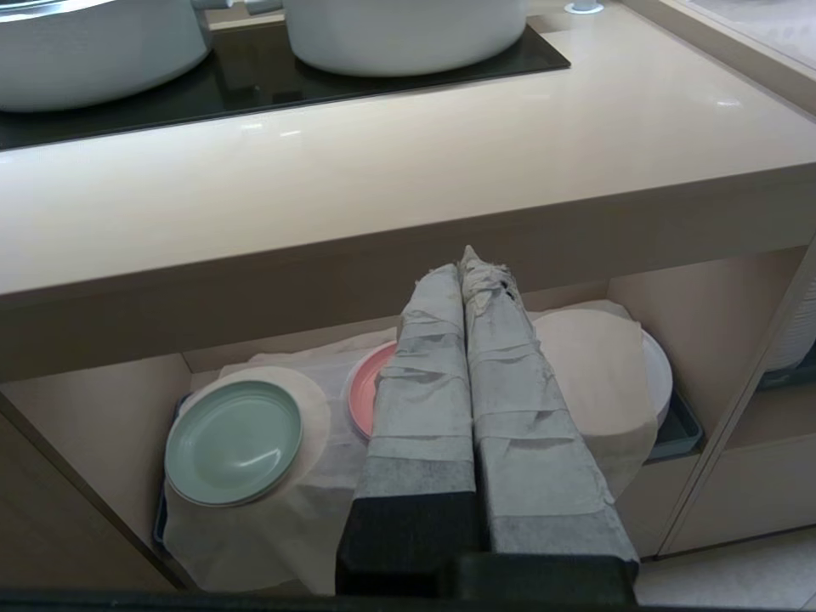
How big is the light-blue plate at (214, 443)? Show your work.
True size ~ 18.9 cm
Opposite edges: (167, 443), (300, 443)
Size in pixels = 300 - 167 = 133 px
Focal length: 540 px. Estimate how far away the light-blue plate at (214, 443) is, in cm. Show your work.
Depth = focal length * true size / size in pixels = 540 * 18.9 / 133 = 76.7 cm
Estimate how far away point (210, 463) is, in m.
0.747
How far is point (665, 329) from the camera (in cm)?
84.4
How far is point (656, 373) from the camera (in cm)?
80.9
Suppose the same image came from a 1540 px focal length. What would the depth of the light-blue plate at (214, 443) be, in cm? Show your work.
Depth = focal length * true size / size in pixels = 1540 * 18.9 / 133 = 218.8 cm
